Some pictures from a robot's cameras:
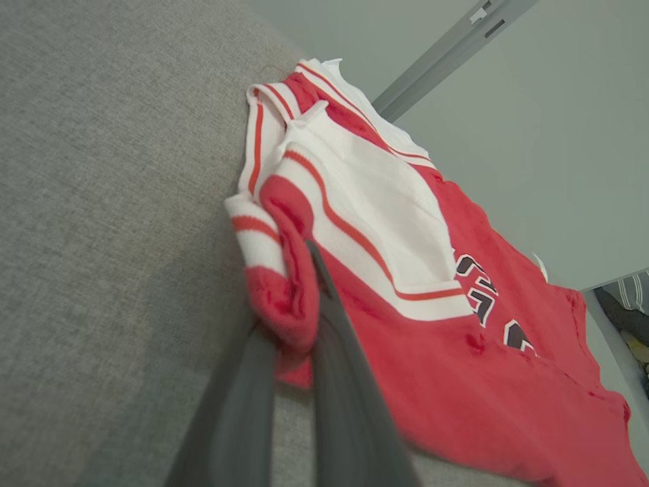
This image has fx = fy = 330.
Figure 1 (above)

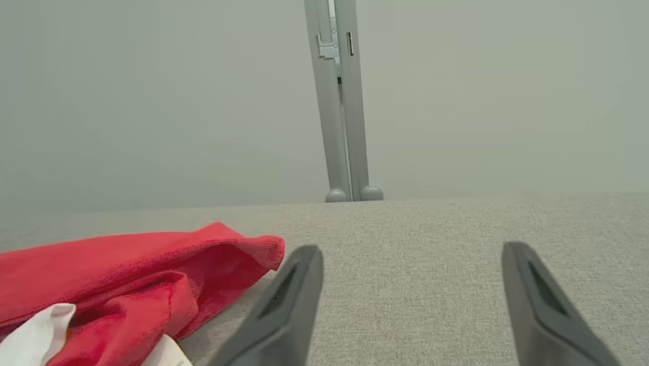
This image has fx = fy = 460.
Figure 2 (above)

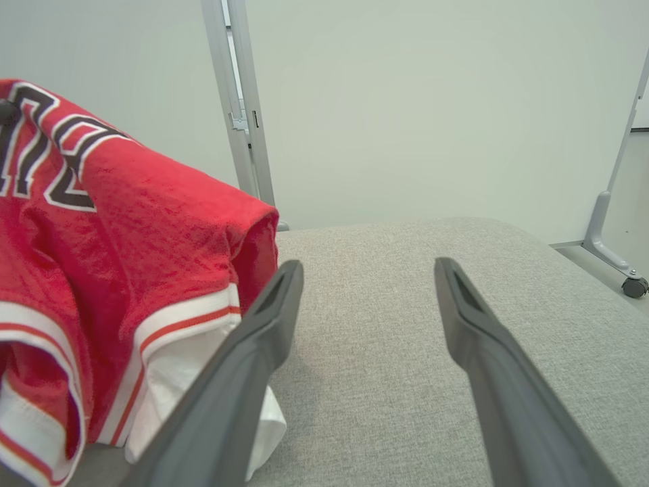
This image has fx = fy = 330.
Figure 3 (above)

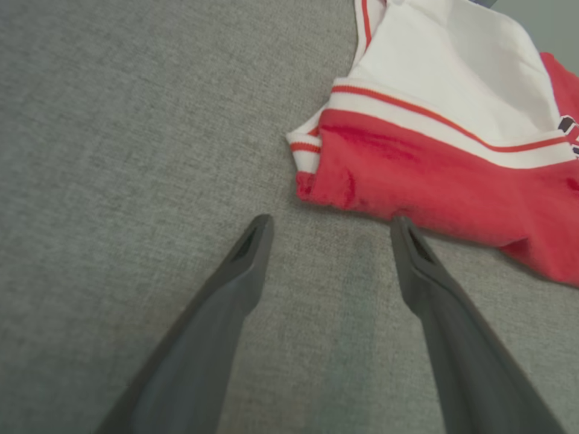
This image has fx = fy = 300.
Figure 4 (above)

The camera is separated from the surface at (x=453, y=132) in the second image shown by 71.8cm.
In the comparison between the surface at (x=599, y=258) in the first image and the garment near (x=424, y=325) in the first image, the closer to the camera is the garment near (x=424, y=325) in the first image.
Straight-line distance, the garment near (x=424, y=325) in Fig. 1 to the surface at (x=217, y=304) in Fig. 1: 9.8cm.
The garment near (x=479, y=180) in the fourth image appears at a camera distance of 12.2cm.
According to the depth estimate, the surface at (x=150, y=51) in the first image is 14.2cm from the camera.
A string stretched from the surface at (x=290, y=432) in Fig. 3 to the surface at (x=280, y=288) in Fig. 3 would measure 16.4cm.
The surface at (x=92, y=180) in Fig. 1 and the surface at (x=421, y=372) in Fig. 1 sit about 15.0cm from each other.
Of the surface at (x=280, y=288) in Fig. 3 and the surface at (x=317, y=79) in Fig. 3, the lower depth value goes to the surface at (x=280, y=288) in Fig. 3.
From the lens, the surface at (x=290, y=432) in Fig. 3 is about 21.9cm away.
